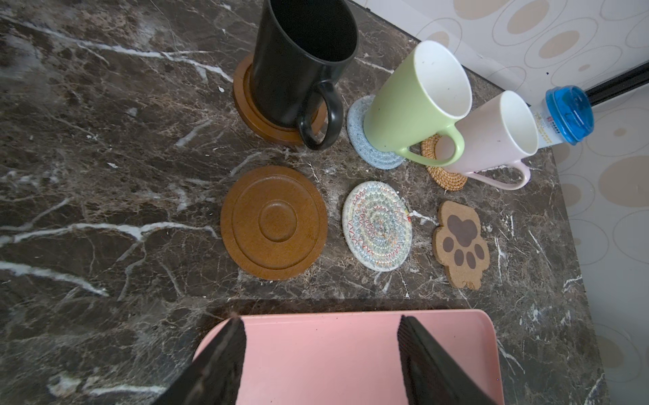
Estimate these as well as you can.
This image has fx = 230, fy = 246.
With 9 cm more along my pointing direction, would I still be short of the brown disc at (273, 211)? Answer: Yes.
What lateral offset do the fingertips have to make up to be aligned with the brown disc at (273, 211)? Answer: Left by 4.9 cm.
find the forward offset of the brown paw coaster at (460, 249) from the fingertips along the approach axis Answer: 21.0 cm.
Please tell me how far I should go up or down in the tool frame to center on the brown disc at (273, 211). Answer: Down by 2.6 cm.
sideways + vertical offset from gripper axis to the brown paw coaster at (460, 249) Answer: Right by 20.8 cm and down by 12.4 cm.
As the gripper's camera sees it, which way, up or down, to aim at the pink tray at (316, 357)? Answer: Down.
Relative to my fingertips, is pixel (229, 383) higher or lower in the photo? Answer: Lower.
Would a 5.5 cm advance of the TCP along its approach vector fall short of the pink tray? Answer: Yes.
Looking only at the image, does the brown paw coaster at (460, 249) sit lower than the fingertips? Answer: No.
